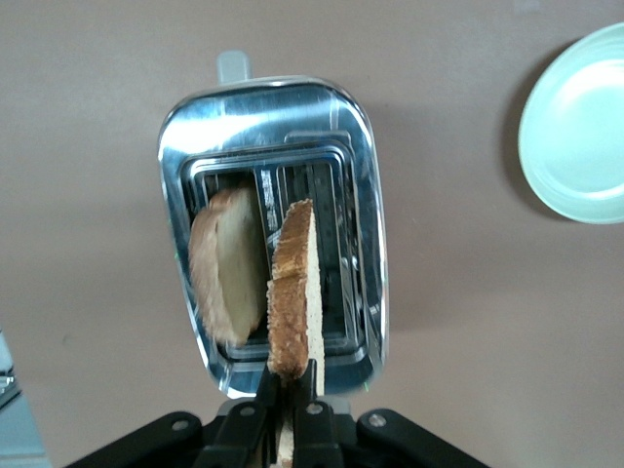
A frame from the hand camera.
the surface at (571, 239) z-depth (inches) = 17.5
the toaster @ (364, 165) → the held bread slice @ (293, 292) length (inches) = 5.2
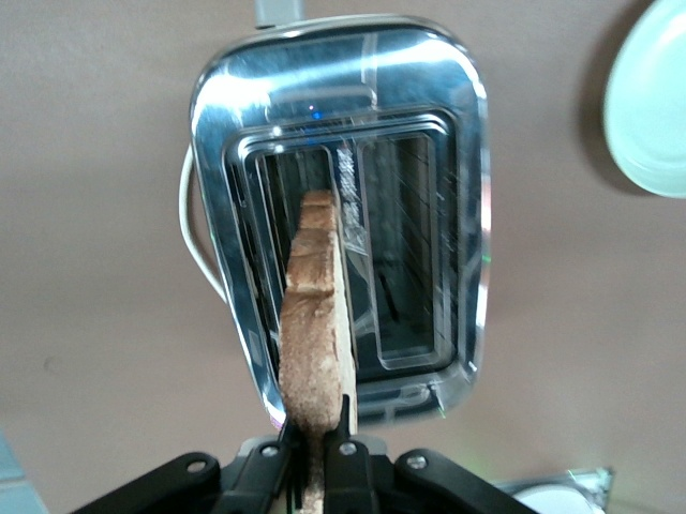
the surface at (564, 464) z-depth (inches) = 22.7
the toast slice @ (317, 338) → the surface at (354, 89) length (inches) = 4.8
